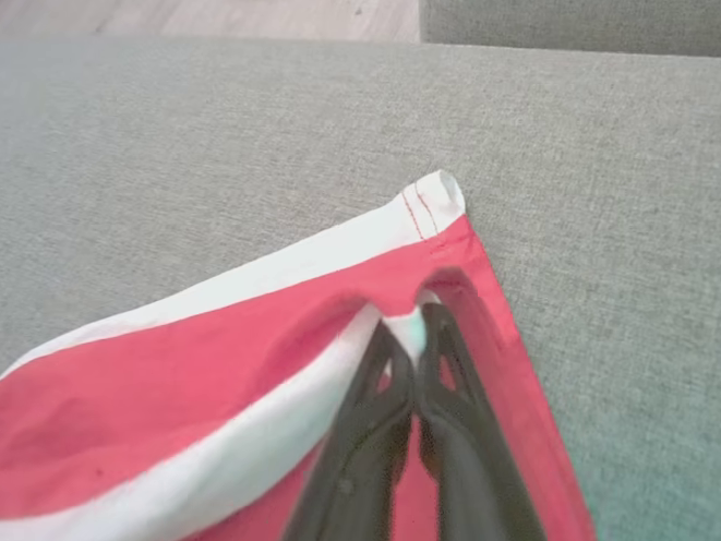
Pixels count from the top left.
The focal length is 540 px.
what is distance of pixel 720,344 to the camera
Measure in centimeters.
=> The camera is 12.8 centimeters from pixel 720,344.
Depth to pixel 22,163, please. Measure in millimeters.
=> I'd say 325 millimeters.
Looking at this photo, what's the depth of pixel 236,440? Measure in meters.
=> Pixel 236,440 sits about 0.143 meters away.
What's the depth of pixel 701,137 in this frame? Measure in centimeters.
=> The depth is 16.0 centimeters.
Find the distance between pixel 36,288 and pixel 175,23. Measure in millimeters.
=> Looks like 1078 millimeters.
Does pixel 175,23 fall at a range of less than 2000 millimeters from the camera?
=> yes
